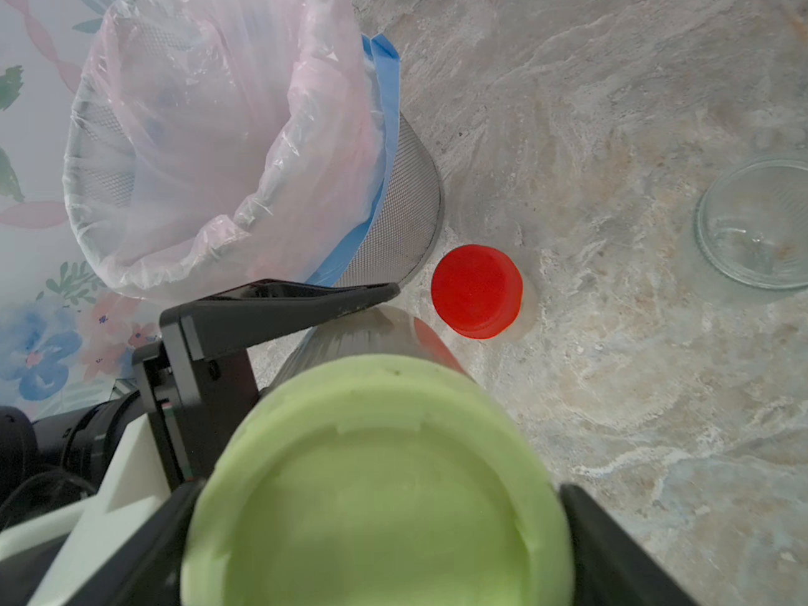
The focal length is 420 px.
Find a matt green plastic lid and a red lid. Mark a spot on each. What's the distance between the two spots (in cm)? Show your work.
Matt green plastic lid: at (378, 522), depth ≈ 8.0 cm
Red lid: at (478, 278), depth ≈ 33.0 cm
Difference across the image ≈ 8.2 cm
Depth difference = 33.0 − 8.0 = 25.0 cm
Straight-line distance = √(difference across the image² + depth difference²) = √(8.2² + 25.0²) = 26.3 cm
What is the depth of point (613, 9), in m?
0.448
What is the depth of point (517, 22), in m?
0.495
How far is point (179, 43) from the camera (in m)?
0.386
